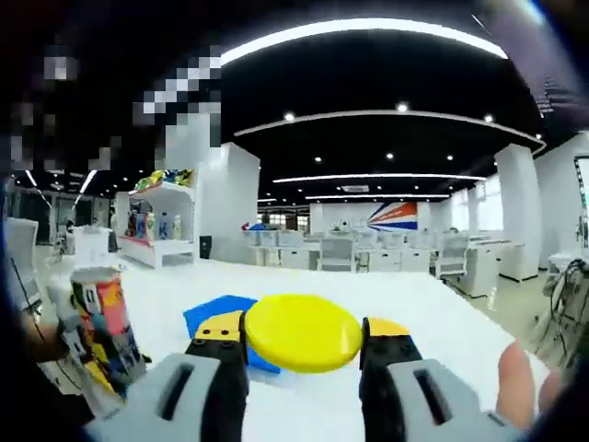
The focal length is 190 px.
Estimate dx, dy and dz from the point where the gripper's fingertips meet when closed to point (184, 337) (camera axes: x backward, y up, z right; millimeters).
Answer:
(-195, -209, -286)

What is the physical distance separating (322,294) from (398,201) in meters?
5.621

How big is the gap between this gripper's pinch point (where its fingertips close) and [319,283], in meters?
0.799

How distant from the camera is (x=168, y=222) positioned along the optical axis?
1233 millimetres

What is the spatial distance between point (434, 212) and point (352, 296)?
21.282 ft

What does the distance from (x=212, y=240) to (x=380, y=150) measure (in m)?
3.759

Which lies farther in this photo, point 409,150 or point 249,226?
point 409,150

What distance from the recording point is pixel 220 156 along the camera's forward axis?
2.980m

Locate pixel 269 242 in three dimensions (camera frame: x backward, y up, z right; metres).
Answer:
(-2.834, -0.306, -0.524)

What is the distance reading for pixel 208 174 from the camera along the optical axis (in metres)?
2.991

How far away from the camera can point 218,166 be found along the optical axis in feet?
9.685

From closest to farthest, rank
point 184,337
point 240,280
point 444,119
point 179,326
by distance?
point 184,337 < point 179,326 < point 240,280 < point 444,119

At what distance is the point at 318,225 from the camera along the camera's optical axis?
570.3 centimetres

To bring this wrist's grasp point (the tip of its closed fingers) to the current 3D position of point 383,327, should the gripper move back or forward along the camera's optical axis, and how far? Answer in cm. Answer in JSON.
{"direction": "back", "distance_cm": 4.7}

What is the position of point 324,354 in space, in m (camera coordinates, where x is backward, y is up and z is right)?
(-0.071, -0.058, 0.009)

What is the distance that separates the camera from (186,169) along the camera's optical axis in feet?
3.920

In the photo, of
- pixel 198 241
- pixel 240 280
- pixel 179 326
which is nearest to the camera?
pixel 179 326

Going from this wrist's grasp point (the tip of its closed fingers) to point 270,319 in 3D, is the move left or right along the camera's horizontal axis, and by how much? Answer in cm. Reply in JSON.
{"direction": "left", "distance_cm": 2.9}

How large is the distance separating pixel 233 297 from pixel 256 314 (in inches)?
16.69

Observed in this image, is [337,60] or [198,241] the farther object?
[337,60]

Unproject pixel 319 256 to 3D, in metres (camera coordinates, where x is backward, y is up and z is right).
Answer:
(-2.542, -0.456, 0.200)

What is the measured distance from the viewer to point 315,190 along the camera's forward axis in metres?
5.482

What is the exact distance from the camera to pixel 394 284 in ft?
2.619

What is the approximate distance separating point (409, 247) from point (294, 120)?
2.484 meters

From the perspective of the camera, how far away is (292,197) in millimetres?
5571

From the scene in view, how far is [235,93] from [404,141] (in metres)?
3.202

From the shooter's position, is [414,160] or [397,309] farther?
[414,160]
